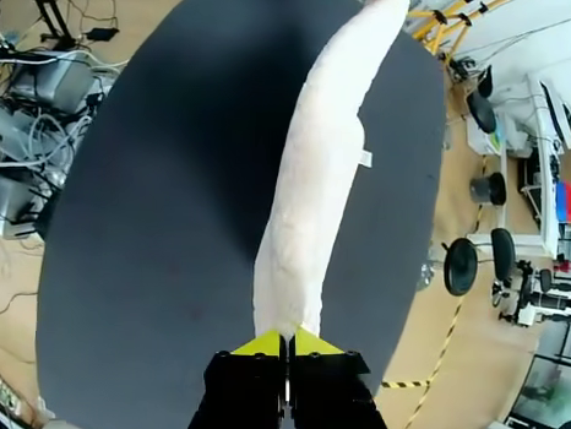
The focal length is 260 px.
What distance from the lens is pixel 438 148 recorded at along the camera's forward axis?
0.54 meters

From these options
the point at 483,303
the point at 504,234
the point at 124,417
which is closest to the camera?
the point at 124,417

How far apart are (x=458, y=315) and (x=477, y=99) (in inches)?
61.16

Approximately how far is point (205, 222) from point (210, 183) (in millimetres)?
59

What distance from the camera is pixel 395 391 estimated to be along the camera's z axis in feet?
4.33

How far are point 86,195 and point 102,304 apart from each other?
0.17 metres

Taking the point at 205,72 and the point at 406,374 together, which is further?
the point at 406,374

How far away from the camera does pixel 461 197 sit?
1618 mm

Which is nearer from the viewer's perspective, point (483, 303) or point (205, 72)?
point (205, 72)

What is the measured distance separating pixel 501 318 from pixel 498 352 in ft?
1.51

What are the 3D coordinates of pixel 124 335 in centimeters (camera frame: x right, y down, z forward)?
(-25.0, 17.8, 30.8)

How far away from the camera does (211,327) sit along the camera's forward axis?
0.35 metres

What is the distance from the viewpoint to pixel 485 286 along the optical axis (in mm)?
1709

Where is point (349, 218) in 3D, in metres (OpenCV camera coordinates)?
(0.111, 0.006, 0.440)

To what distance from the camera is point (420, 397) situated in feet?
4.57

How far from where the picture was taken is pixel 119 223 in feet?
1.07

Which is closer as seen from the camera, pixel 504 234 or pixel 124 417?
pixel 124 417

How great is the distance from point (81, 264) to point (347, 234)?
1.449ft

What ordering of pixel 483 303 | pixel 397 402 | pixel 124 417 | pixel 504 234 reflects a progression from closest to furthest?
pixel 124 417, pixel 504 234, pixel 397 402, pixel 483 303

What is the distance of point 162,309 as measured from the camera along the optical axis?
33.3 centimetres

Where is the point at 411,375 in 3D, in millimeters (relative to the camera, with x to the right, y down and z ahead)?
(871, 1090, 1370)

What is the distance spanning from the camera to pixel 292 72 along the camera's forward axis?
430 millimetres

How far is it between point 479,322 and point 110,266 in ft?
8.38
